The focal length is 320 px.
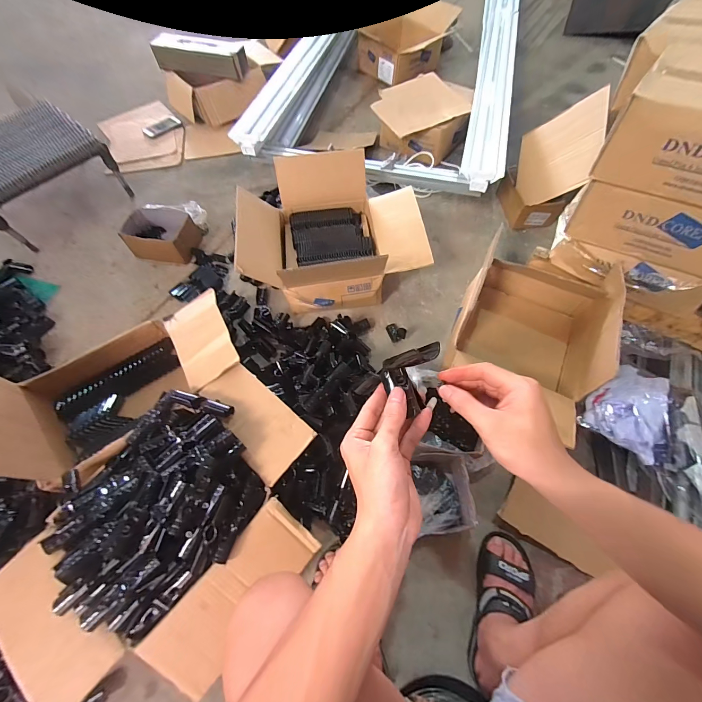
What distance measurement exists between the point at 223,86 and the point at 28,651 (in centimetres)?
174.9

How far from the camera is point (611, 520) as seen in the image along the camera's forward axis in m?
0.27

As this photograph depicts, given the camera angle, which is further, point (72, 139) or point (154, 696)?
point (72, 139)

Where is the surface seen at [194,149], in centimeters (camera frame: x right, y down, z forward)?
(-64.9, -83.3, 134.1)

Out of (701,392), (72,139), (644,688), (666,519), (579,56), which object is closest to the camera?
(666,519)

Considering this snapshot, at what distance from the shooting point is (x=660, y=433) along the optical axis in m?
0.68

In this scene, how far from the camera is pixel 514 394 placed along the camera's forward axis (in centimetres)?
30.6

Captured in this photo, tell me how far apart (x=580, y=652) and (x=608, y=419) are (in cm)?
50.8

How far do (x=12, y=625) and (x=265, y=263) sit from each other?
824 millimetres

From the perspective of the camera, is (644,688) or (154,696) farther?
(154,696)

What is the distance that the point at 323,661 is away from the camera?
243 millimetres

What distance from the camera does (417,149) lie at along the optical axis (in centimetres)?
124.3

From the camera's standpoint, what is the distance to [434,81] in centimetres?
127.3

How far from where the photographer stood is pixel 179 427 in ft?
2.15

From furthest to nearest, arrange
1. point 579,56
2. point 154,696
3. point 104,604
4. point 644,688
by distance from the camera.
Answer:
point 579,56, point 154,696, point 104,604, point 644,688

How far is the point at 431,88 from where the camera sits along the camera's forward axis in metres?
1.27

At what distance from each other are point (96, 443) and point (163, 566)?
0.39 meters

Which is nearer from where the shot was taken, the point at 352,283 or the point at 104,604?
the point at 104,604

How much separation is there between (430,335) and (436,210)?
0.55 m

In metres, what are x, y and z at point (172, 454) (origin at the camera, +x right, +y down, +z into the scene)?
(-0.331, 0.193, 0.603)

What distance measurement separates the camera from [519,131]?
1278 millimetres

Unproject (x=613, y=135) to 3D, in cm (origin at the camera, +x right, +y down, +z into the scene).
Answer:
(45.7, -37.6, 56.6)

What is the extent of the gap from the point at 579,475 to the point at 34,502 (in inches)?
38.01
